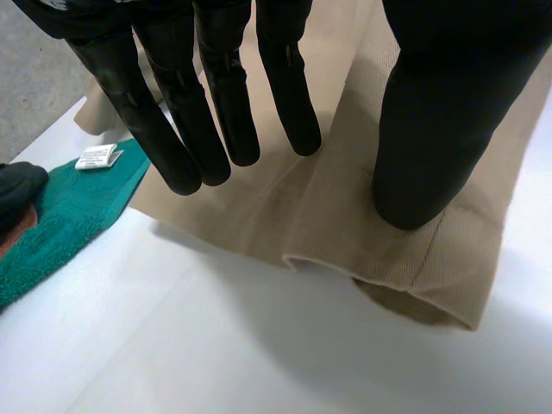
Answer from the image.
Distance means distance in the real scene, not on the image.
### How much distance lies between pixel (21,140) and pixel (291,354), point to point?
0.620 metres

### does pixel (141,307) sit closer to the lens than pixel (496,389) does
no

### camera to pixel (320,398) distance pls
0.135 metres

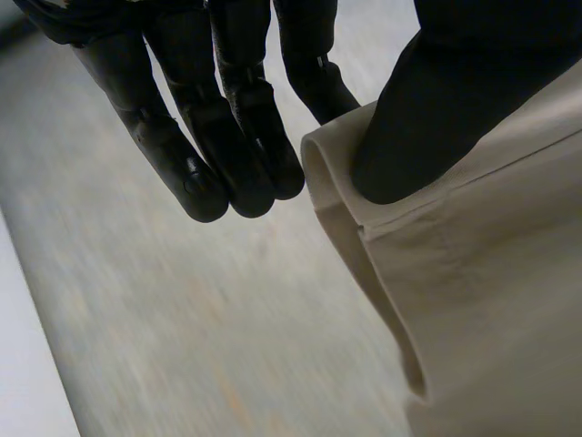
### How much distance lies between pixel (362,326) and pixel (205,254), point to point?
0.304 metres

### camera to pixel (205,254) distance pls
0.654 metres

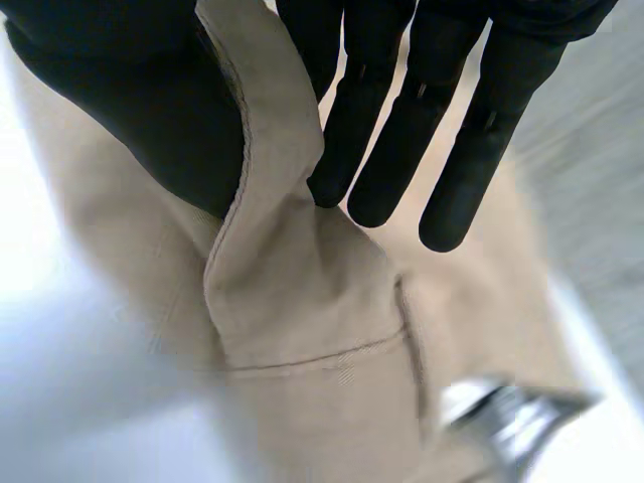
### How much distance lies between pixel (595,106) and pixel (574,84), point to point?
0.043 metres

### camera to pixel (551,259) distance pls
0.546 metres

